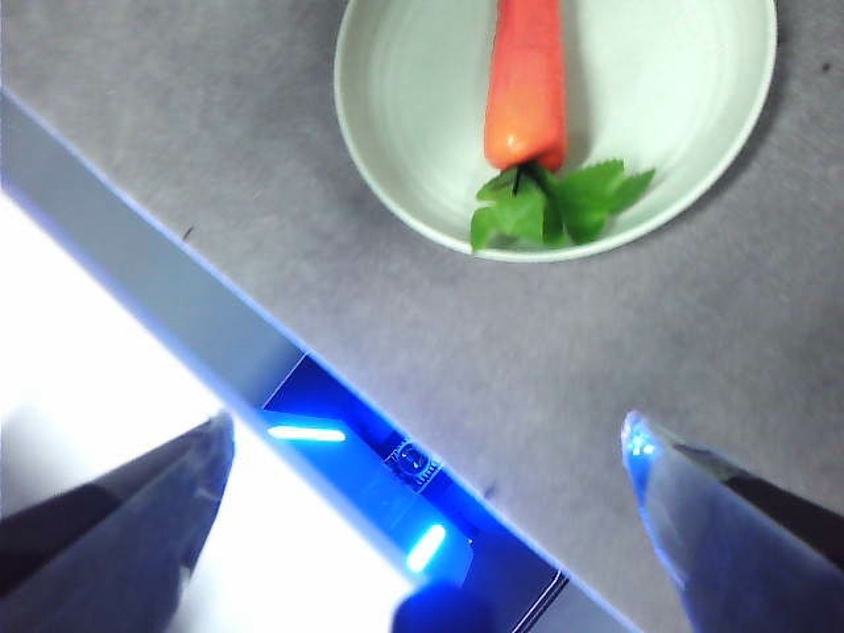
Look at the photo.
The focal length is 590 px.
(1) Counting pixel columns from the left edge, does the plate near (666,75) come after the middle column?
Solution: Yes.
(2) To push the plate near (666,75) off the nearer of the photo's left and right edges, which side of it do I poke, left or right?
Solution: Left.
